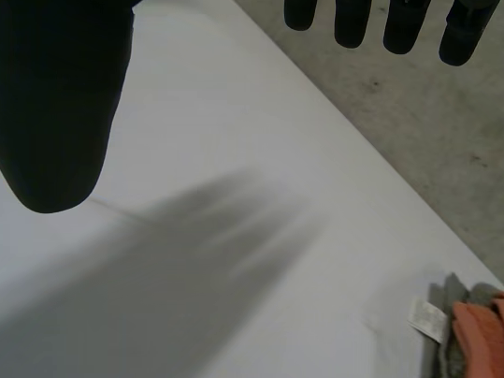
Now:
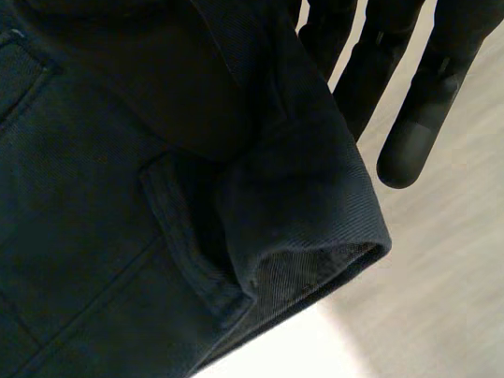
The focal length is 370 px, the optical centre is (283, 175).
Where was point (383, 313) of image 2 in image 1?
[396, 94]
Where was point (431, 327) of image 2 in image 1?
[443, 94]
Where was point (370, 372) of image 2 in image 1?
[390, 151]
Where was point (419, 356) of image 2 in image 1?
[434, 124]
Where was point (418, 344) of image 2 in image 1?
[432, 114]
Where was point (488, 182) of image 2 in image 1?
out of view
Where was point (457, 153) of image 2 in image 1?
out of view
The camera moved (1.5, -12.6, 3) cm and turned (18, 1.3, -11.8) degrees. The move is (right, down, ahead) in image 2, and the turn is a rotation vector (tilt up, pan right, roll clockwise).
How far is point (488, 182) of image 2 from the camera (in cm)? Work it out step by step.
In image 1: out of view, so can't triangulate
Depth by eye ~ 56.4 cm
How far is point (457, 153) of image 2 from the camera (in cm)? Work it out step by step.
In image 1: out of view, so can't triangulate
Depth by eye ~ 59.0 cm
